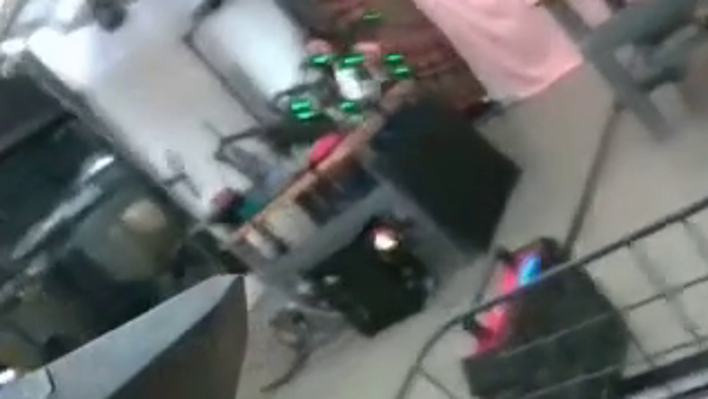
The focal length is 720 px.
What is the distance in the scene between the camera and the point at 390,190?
3.42m

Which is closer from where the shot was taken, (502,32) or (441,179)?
(441,179)

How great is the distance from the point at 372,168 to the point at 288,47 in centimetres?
149.1

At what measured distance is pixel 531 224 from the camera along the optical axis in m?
3.30

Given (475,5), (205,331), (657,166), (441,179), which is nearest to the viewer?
(205,331)

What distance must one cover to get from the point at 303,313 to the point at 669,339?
2884 mm

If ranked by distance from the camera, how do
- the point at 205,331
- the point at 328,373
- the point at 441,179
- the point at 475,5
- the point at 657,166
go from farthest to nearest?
1. the point at 475,5
2. the point at 328,373
3. the point at 441,179
4. the point at 657,166
5. the point at 205,331

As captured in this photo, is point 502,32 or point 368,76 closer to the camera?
point 368,76

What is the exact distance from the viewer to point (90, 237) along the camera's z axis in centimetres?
455.5

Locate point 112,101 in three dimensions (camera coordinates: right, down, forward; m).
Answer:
(-1.446, -0.596, 4.549)

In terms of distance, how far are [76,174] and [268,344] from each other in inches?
62.32

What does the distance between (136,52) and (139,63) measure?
67mm

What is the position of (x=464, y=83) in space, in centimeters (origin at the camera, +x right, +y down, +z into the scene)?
(73.8, -76.6, 473.1)

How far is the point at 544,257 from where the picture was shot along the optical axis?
193.0 centimetres

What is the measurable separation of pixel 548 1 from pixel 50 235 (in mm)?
3263

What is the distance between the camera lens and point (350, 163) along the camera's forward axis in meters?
3.56

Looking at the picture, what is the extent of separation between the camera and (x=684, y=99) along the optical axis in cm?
304.9

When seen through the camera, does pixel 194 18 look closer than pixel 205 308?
No

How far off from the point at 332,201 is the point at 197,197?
1196mm

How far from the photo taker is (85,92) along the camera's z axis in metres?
4.53

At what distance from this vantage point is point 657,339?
183.8 centimetres

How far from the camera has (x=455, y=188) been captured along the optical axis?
359.2 centimetres

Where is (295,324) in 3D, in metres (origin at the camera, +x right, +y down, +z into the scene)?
(-0.348, 0.766, 4.533)
